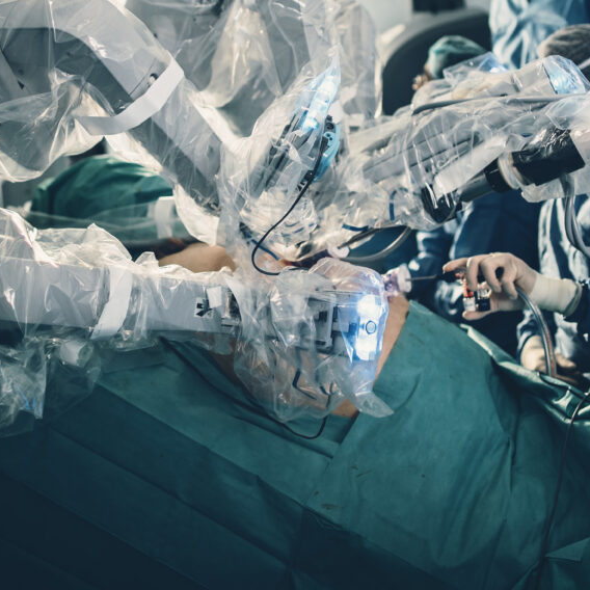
From the camera's viewpoint, the closer of pixel (389, 182) and the white latex glove at pixel (513, 284) is pixel (389, 182).
Measured in 3D, the distance from pixel (19, 306) to the white latex glove at pixel (513, 284) is 82 cm.
In camera coordinates, pixel (19, 306) has a depth of 93 cm.
Along the camera's viewing axis, pixel (524, 154) is 100 cm out.
Looking through the camera, pixel (517, 122) is about 100 cm away.
